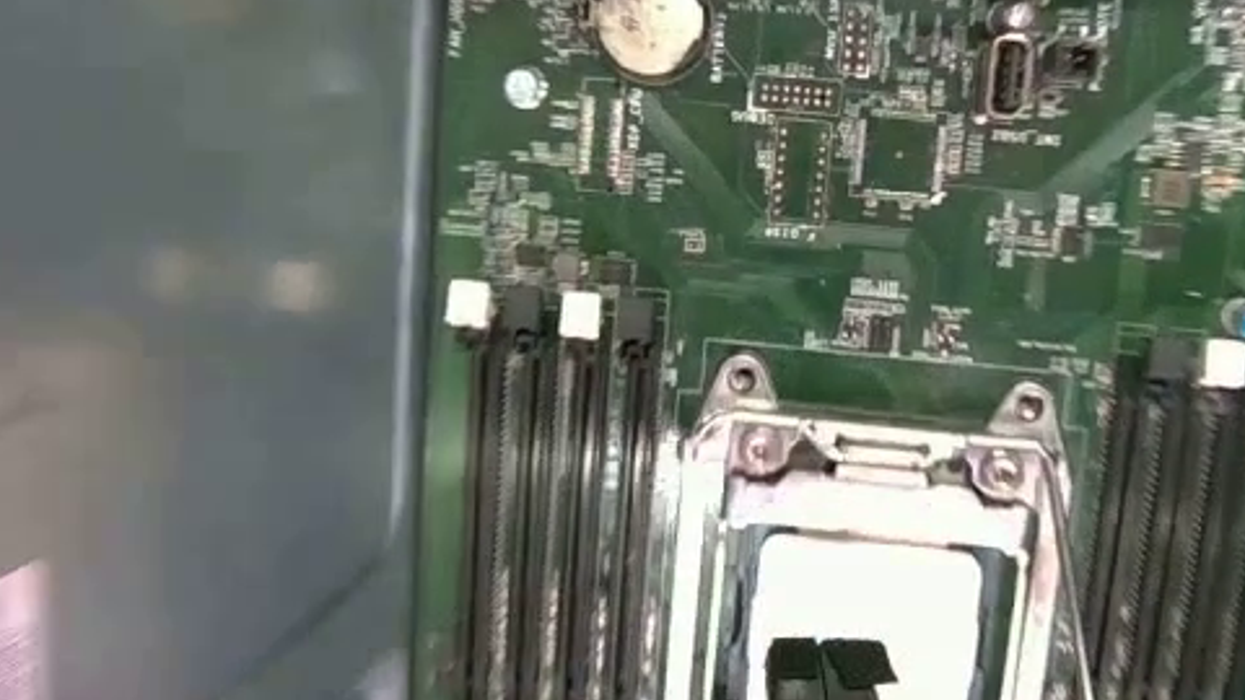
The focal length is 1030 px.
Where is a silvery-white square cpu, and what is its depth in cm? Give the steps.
Position in the image: (870, 597)
Opposite edges: (749, 624), (979, 643)
Span in the image = √((979 − 749)² + (643 − 624)²) = 231 px
True span ≈ 4.5 cm
Depth = focal length × true span / span in the image = 1030 × 4.5 / 231 = 20.1 cm
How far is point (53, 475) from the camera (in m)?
0.106
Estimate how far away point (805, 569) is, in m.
0.200
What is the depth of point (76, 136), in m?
0.104
